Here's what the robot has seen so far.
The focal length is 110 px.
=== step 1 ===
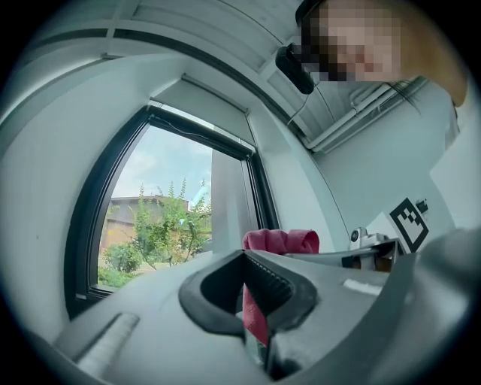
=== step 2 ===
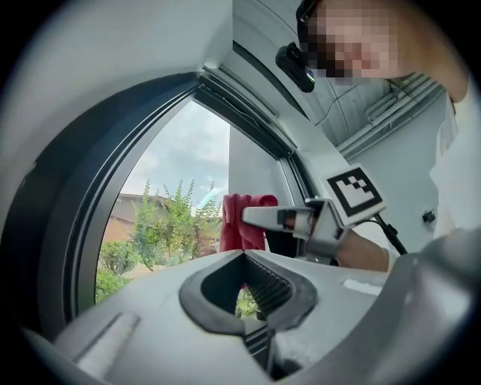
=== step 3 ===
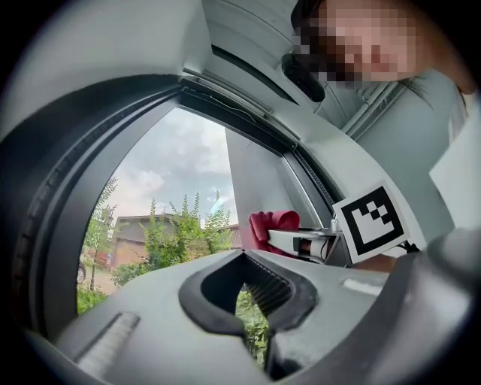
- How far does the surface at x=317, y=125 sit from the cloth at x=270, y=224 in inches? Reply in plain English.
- About 29.1 in apart.
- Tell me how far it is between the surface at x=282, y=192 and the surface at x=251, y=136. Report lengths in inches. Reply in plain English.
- Approximately 15.5 in.
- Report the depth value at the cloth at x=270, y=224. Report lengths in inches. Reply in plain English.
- Somewhere near 7.5 in.
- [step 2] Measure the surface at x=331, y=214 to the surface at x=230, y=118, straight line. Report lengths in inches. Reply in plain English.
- About 23.5 in.
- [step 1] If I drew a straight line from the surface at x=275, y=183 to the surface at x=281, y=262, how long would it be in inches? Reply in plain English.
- Best guess: 23.4 in.
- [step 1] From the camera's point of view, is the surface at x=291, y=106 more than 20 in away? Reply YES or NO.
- YES
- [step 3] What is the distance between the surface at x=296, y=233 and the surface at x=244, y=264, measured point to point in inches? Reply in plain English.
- Around 3.3 in, point to point.
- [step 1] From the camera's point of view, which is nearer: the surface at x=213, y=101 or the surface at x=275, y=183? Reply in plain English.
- Pretty sure it's the surface at x=275, y=183.
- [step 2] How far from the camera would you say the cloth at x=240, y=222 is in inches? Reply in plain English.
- The cloth at x=240, y=222 sits about 7.0 in away.
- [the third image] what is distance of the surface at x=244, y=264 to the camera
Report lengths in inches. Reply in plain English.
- Looks like 3.8 in.
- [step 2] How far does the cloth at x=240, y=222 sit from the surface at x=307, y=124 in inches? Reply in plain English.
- 37.2 in or so.
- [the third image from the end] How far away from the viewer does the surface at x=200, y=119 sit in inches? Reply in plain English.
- Somewhere near 21.3 in.
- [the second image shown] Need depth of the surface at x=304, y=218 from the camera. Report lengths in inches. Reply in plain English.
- Maybe 4.9 in.
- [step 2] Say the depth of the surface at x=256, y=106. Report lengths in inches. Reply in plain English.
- The depth is 19.5 in.
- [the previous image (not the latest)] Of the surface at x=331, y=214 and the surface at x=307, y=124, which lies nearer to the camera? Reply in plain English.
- The closer one is the surface at x=331, y=214.
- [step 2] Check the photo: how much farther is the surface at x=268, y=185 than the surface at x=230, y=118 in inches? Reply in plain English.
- Estimated 13.5 in.
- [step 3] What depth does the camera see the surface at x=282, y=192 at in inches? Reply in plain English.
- I'd say 28.2 in.
